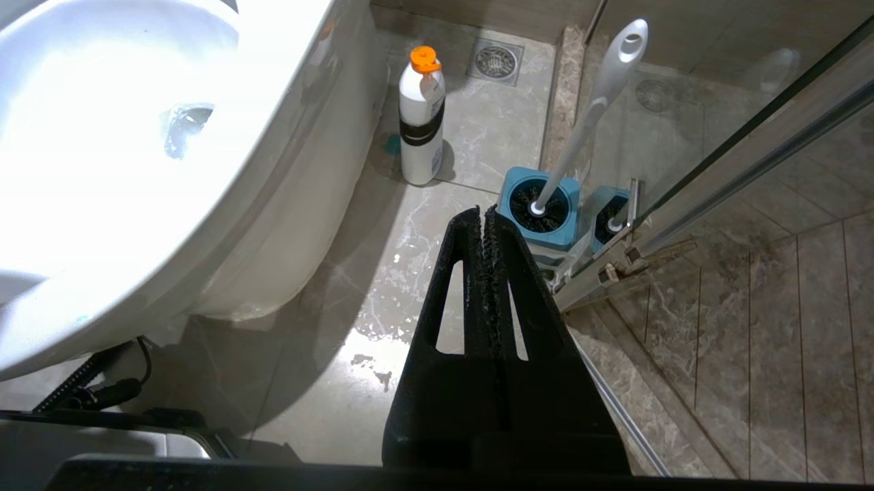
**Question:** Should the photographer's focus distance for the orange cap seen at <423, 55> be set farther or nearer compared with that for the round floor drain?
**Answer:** nearer

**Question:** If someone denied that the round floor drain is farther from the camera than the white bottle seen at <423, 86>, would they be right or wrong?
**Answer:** wrong

